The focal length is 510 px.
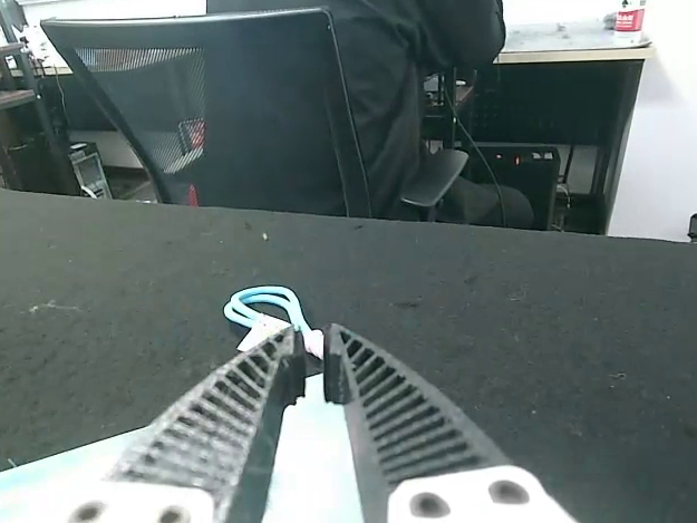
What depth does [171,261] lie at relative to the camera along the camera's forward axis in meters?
0.40

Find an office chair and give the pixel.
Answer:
[206, 103]

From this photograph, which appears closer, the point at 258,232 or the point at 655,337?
the point at 655,337

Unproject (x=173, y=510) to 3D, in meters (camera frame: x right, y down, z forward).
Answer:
(-0.025, 0.036, 0.073)

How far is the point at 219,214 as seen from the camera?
45.8 centimetres

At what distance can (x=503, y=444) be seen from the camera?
238mm

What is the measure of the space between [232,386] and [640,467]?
20.1cm

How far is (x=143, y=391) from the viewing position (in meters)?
0.29

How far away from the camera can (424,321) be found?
31.2 cm

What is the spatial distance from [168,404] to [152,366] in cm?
3.5

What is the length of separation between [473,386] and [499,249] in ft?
0.43

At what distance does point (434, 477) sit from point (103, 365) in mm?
281

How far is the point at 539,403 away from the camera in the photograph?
0.26 m

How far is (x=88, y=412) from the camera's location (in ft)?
0.91

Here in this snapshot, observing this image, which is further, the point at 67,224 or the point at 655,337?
the point at 67,224

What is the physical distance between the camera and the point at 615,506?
0.21m

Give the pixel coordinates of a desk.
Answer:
(562, 48)

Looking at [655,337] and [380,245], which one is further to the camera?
[380,245]

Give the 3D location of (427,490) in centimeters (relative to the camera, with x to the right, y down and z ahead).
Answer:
(1.2, 3.4, 7.7)
